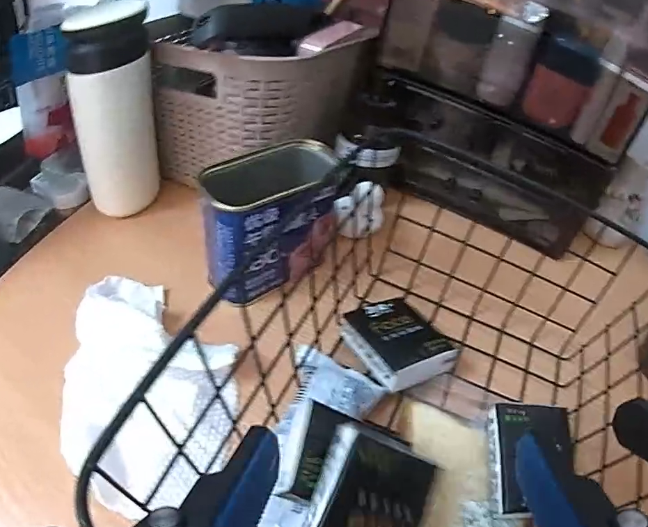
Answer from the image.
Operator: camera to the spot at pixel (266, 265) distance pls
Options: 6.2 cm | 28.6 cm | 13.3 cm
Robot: 28.6 cm
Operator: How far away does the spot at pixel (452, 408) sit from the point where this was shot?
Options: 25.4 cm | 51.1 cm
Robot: 25.4 cm
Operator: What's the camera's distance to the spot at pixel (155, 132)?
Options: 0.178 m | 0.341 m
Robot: 0.341 m
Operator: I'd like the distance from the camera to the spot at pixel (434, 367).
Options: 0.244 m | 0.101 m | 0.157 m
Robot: 0.244 m
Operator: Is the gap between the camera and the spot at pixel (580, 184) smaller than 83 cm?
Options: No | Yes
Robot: Yes
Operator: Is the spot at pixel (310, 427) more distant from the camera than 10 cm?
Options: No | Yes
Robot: Yes
